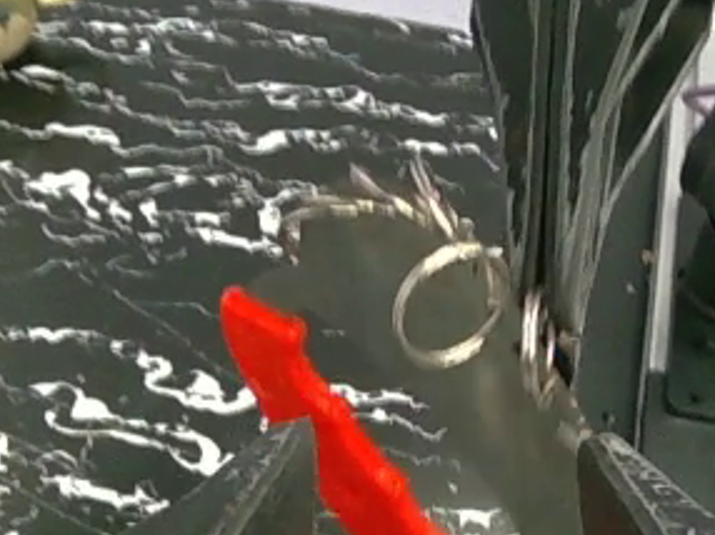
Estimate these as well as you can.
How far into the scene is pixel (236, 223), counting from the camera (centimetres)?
63.9
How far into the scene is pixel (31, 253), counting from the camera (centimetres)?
62.0
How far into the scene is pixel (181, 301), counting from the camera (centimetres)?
59.2
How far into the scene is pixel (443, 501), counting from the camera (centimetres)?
49.5
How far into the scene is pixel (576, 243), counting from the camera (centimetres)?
16.7
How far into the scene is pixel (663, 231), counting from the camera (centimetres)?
63.9
